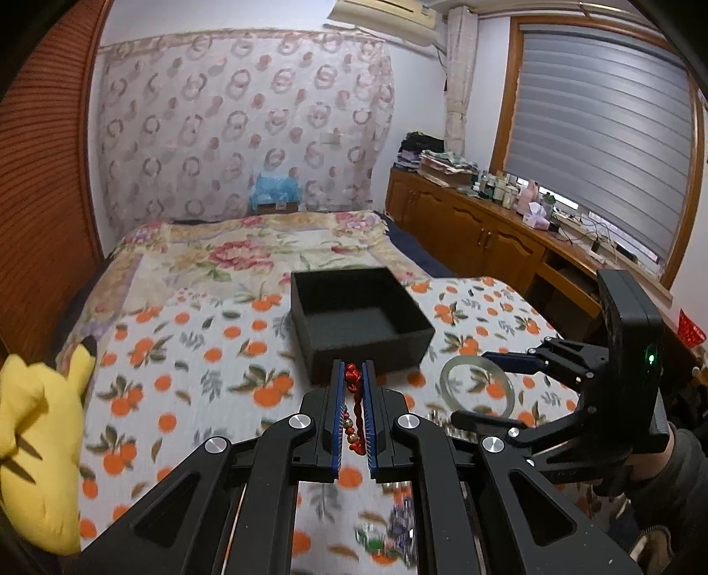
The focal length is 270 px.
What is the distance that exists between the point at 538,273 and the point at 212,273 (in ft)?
4.88

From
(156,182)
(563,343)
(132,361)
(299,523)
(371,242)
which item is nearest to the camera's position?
(299,523)

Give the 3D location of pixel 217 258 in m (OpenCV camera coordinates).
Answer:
(-0.543, -0.170, 0.987)

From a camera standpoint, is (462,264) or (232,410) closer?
(232,410)

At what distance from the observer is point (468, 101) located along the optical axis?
5.377 ft

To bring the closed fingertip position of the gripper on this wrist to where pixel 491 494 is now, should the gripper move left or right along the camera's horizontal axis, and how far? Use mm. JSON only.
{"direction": "right", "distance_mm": 32}

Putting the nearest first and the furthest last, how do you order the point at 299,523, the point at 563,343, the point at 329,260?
the point at 299,523 < the point at 563,343 < the point at 329,260

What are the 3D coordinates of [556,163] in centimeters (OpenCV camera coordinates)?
(134.3, -90.8, 124.9)

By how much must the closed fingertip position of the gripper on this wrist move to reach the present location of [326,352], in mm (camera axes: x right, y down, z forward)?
(-23, 10, 103)

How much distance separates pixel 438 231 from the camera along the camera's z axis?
1812 mm

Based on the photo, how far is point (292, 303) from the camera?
1.059ft

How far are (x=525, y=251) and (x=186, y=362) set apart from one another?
148.7 centimetres

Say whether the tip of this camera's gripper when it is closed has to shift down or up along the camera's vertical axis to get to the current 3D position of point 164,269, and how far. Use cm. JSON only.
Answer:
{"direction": "up", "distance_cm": 16.0}

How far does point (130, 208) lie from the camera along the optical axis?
1.44 metres

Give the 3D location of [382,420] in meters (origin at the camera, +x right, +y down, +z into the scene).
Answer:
(0.009, 0.038, 0.080)

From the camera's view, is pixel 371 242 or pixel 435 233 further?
pixel 435 233

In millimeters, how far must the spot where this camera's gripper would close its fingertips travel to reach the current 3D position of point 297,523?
141

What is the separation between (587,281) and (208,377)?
153.1 centimetres

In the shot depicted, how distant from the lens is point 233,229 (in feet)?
3.92

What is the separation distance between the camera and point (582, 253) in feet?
3.52

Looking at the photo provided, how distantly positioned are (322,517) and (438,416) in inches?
5.88

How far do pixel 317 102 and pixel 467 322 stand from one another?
2007 mm

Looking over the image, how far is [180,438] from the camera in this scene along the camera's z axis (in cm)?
18.5

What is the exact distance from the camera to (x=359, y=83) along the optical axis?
1.61 metres

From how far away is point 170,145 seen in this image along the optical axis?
1356mm

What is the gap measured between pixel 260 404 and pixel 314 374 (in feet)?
0.20
